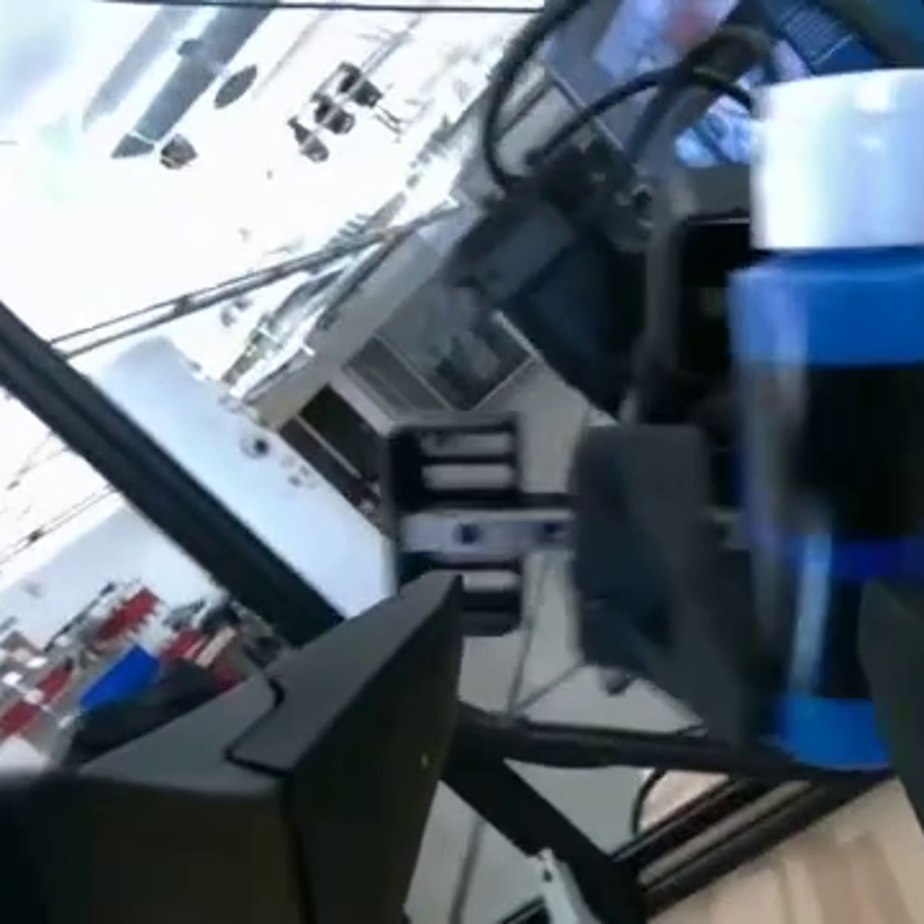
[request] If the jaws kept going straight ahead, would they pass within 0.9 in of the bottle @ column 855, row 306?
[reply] no
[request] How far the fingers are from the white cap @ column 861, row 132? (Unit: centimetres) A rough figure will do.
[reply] ~7 cm
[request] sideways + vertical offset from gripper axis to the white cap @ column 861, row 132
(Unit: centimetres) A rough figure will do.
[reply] 2 cm to the right; 6 cm up
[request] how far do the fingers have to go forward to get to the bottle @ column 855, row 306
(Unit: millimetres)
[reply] ~15 mm
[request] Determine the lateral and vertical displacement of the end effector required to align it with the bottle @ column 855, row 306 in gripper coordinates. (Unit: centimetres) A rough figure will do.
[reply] 3 cm to the right; 4 cm up
